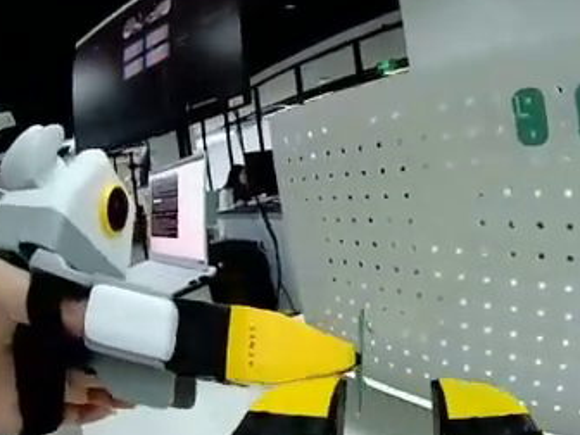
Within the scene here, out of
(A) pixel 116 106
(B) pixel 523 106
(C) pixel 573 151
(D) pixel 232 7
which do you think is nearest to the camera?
(C) pixel 573 151

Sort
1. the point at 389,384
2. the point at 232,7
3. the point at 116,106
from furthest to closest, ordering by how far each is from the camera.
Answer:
the point at 116,106
the point at 232,7
the point at 389,384

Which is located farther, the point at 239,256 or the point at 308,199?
the point at 239,256

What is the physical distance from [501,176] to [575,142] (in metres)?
0.068

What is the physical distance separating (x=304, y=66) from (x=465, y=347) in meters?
4.848

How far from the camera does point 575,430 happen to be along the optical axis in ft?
0.730

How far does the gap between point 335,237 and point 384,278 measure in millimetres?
81

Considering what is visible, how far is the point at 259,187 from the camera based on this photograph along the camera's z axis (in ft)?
9.950

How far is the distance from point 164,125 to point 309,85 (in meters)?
4.295

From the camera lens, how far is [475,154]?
265 millimetres

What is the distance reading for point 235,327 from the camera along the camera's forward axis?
11.9 cm

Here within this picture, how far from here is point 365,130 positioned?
1.173ft

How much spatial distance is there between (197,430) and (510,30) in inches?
115.37

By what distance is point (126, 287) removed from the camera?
11.6 centimetres

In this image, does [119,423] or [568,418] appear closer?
[568,418]

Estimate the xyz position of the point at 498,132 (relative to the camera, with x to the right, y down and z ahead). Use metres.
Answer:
(0.158, -0.068, 0.244)

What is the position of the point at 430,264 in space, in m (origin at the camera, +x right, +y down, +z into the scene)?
(0.133, 0.046, 0.328)

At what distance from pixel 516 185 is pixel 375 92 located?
0.165 meters

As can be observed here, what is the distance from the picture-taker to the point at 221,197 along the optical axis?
12.054ft

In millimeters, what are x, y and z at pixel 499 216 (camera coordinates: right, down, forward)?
(167, 0, 259)

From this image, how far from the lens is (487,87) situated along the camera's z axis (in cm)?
24.1

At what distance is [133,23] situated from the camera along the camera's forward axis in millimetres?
719

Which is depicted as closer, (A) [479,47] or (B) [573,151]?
(B) [573,151]
